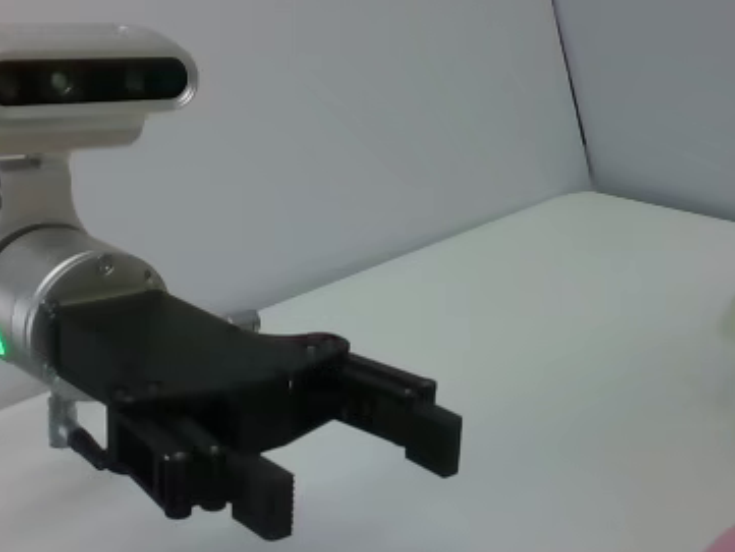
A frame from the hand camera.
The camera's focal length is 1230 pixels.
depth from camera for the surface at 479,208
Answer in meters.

I'd say 0.983 meters.

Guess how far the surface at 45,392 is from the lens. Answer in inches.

Estimated at 34.4 inches.

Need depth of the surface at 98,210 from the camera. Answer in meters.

That's 0.876 meters.

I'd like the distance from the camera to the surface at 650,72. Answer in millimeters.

876 millimeters.

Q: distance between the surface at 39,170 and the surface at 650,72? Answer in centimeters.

About 52.9 centimeters.

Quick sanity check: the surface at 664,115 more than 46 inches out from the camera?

No

